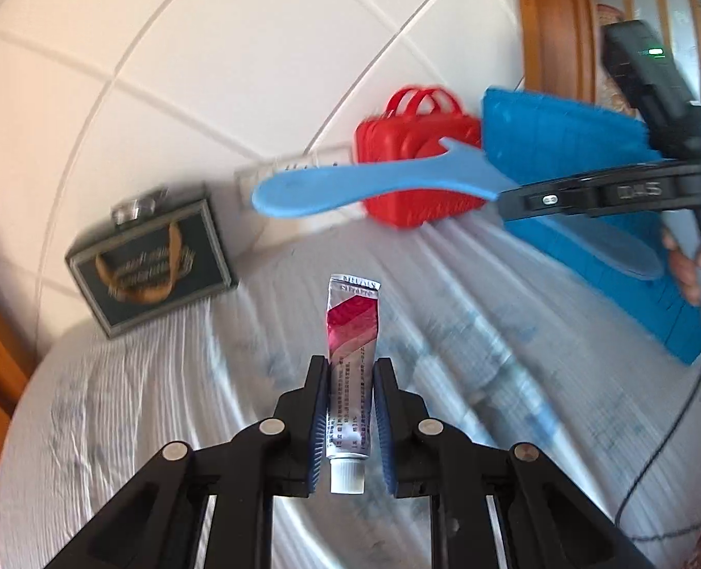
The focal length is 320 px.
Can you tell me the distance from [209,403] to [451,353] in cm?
31.1

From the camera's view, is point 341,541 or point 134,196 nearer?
point 341,541

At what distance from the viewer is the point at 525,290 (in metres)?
0.463

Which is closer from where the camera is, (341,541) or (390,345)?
(341,541)

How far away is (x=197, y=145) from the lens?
0.493m

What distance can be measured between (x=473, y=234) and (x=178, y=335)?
58.9cm

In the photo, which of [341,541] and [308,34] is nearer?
[341,541]

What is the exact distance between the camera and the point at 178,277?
0.478 metres

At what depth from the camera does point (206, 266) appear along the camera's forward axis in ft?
1.642

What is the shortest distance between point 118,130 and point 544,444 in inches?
30.25

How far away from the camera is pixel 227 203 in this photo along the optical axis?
0.577m

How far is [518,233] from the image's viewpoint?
1.910 feet

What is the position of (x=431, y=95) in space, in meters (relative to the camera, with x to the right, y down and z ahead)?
(0.176, -0.409, 0.584)

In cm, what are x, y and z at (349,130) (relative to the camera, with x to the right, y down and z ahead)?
(-0.2, -32.9, 62.2)

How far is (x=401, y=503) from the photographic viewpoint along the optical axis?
0.784ft

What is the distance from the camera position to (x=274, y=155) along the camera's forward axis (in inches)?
22.69

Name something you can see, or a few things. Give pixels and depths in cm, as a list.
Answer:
- small tube (352, 350): 12.4 cm
- dark gift bag (148, 267): 44.0 cm
- worktop (194, 402): 34.6 cm
- blue three-armed toy (375, 184): 19.0 cm
- red case (400, 138): 52.7 cm
- blue basket (581, 153): 34.2 cm

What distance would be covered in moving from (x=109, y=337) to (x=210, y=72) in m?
0.511
